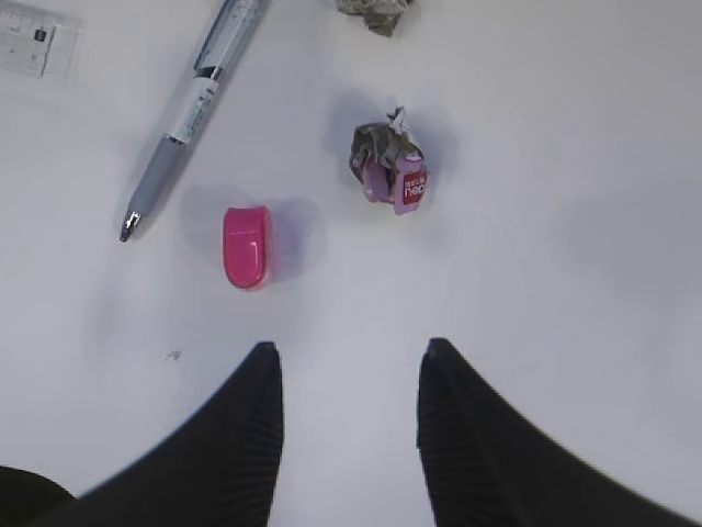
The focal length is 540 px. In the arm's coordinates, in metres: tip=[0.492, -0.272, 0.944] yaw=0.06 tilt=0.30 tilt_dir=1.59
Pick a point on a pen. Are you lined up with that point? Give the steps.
Pen: pixel (227, 38)
Spot straight below the gripper: (338, 255)
Offset right in the image ~ -0.053 m
Offset up in the image ~ 0.105 m
Image right, in the arm's axes = (cos(yaw), sin(yaw)) = (cos(0.06), sin(0.06)) = (0.998, 0.060)
Image up, in the arm's axes = (-sin(yaw), cos(yaw)) = (-0.060, 0.998)
Move = offset right * image right + offset up * image up = -0.053 * (0.998, 0.060) + 0.105 * (-0.060, 0.998) = (-0.059, 0.102) m
New position = tip + move = (0.492, -0.272) + (-0.059, 0.102) = (0.433, -0.170) m
Distance to move = sqrt((-0.059)**2 + 0.102**2) = 0.118 m
Lined up (within 0.02 m)? 0.118 >= 0.02, so no
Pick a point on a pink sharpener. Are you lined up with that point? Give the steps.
Pink sharpener: pixel (247, 225)
Spot straight below the gripper: (338, 255)
Offset right in the image ~ -0.041 m
Offset up in the image ~ 0.017 m
Image right, in the arm's axes = (cos(yaw), sin(yaw)) = (cos(0.06), sin(0.06)) = (0.998, 0.060)
Image up, in the arm's axes = (-sin(yaw), cos(yaw)) = (-0.060, 0.998)
Move = offset right * image right + offset up * image up = -0.041 * (0.998, 0.060) + 0.017 * (-0.060, 0.998) = (-0.042, 0.015) m
New position = tip + move = (0.492, -0.272) + (-0.042, 0.015) = (0.450, -0.257) m
Distance to move = sqrt((-0.042)**2 + 0.015**2) = 0.045 m
Lined up (within 0.02 m)? 0.045 >= 0.02, so no
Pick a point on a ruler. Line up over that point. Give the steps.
Ruler: pixel (27, 27)
Spot straight below the gripper: (338, 255)
Offset right in the image ~ -0.151 m
Offset up in the image ~ 0.111 m
Image right, in the arm's axes = (cos(yaw), sin(yaw)) = (cos(0.06), sin(0.06)) = (0.998, 0.060)
Image up, in the arm's axes = (-sin(yaw), cos(yaw)) = (-0.060, 0.998)
Move = offset right * image right + offset up * image up = -0.151 * (0.998, 0.060) + 0.111 * (-0.060, 0.998) = (-0.157, 0.102) m
New position = tip + move = (0.492, -0.272) + (-0.157, 0.102) = (0.335, -0.170) m
Distance to move = sqrt((-0.157)**2 + 0.102**2) = 0.187 m
Lined up to begin with (within 0.02 m)? 0.187 >= 0.02, so no
